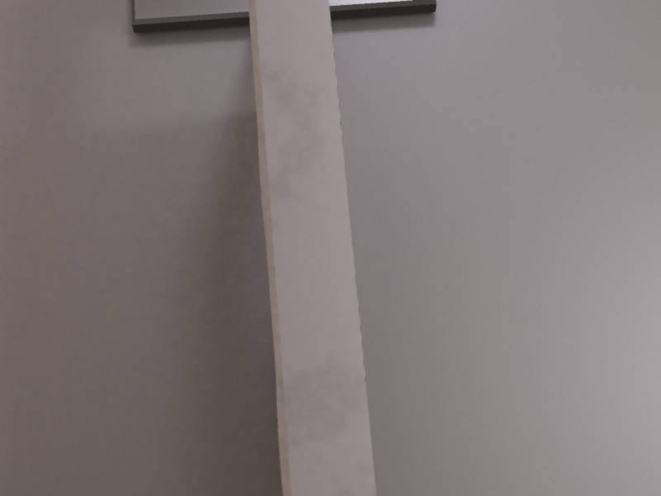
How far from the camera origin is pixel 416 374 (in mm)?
656

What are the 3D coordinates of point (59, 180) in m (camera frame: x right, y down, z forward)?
(-0.137, -0.034, 0.693)

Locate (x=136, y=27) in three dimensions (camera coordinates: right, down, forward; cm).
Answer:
(-10.1, -11.5, 71.9)

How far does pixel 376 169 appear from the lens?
2.285 feet

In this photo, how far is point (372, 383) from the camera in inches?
25.76

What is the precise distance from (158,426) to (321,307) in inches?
7.55

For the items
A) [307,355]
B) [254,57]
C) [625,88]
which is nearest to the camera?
[307,355]

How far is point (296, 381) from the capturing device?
47.3 centimetres

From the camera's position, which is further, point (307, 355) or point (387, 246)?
point (387, 246)

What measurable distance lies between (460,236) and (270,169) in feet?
0.66

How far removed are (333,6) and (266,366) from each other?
19.6cm

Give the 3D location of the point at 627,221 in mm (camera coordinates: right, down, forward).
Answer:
(149, -13, 687)

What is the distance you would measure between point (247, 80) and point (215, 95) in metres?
0.02

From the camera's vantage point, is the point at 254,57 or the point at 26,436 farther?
the point at 26,436

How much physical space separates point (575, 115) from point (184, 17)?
0.21 metres

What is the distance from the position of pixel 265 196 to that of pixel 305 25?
0.222 feet

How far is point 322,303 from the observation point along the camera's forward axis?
19.02 inches

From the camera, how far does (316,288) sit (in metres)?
0.48

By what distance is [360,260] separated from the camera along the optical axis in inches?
26.69

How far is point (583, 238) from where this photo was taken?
0.68 meters

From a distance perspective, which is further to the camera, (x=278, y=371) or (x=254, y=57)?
(x=254, y=57)

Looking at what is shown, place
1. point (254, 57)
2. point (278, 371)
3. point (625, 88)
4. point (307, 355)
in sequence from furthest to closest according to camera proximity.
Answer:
point (625, 88), point (254, 57), point (278, 371), point (307, 355)

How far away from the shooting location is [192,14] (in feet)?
2.35
